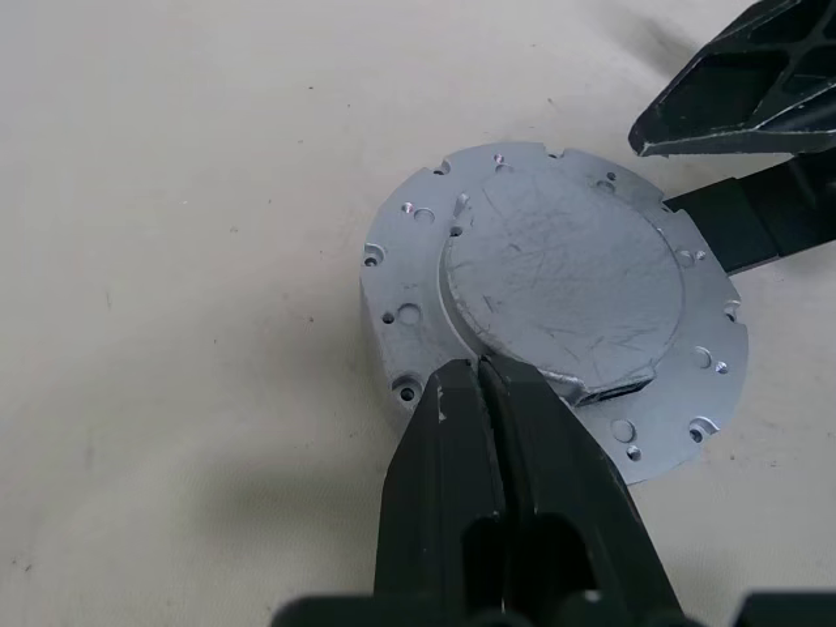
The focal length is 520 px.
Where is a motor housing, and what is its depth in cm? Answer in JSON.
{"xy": [555, 307], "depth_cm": 11.3}
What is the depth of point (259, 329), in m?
0.14
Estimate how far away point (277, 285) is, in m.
0.15
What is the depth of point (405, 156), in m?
0.17
